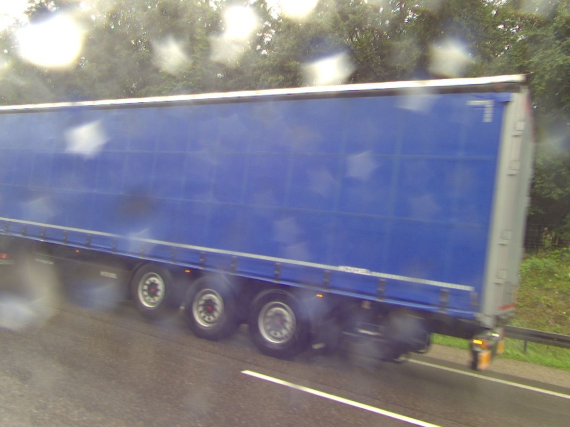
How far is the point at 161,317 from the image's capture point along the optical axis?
343 inches

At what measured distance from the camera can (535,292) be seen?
5.64m

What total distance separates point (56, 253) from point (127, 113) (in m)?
3.00

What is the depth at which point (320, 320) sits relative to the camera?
273 inches

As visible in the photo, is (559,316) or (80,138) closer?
(80,138)

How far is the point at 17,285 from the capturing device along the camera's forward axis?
10701 mm

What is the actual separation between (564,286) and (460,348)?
853cm

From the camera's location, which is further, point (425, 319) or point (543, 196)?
point (425, 319)

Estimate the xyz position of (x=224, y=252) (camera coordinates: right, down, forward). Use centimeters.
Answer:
(-98, 60, 774)

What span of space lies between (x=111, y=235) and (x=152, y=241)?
1.04 meters

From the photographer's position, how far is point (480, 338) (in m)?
6.14

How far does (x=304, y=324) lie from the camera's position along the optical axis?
7012mm

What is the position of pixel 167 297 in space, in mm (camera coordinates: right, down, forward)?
(-2052, 1404, 8336)

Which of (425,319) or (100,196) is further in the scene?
(100,196)

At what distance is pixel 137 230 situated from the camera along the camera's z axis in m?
8.69

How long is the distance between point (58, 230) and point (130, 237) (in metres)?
2.07

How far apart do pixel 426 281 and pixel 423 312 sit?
633mm

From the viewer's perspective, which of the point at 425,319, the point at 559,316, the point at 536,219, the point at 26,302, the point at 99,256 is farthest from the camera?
the point at 559,316

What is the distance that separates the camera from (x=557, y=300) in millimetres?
13935

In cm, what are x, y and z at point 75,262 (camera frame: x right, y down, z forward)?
(-398, 91, 906)

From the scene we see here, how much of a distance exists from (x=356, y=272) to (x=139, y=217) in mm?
4195

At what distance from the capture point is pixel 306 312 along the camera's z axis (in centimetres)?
707

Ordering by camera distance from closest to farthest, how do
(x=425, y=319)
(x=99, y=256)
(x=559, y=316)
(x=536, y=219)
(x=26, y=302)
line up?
(x=536, y=219) < (x=425, y=319) < (x=26, y=302) < (x=99, y=256) < (x=559, y=316)
